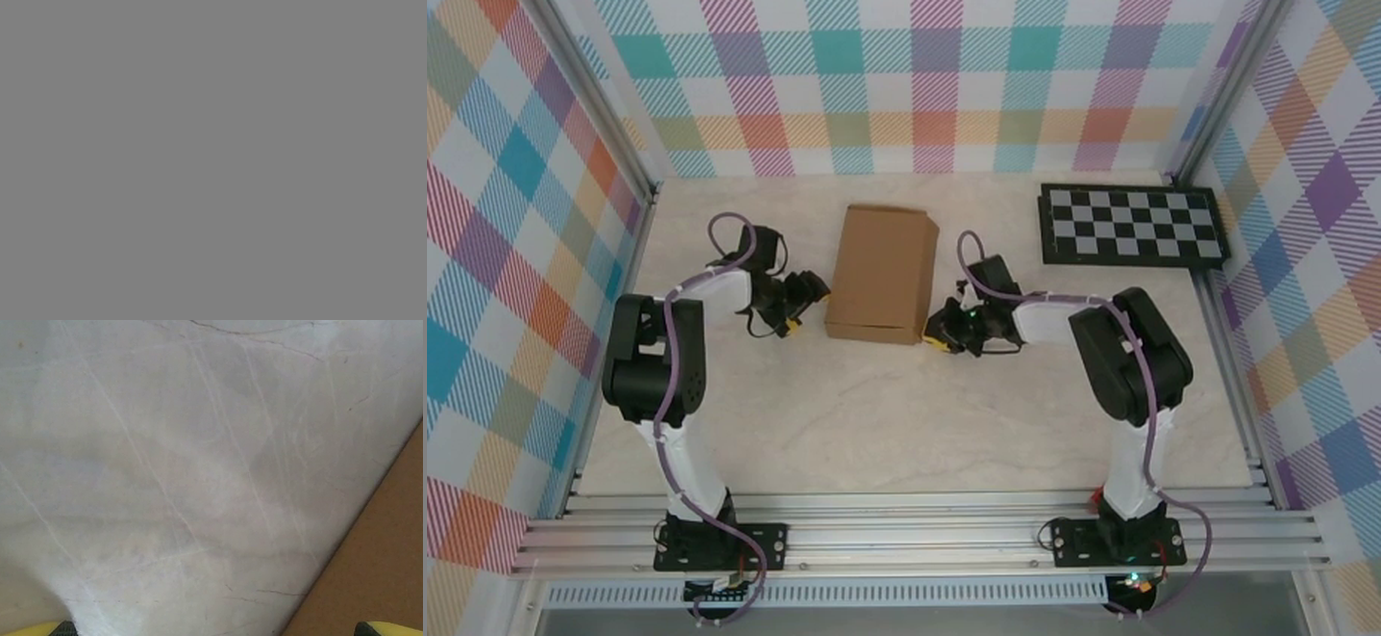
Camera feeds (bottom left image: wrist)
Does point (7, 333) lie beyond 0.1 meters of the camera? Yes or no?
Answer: No.
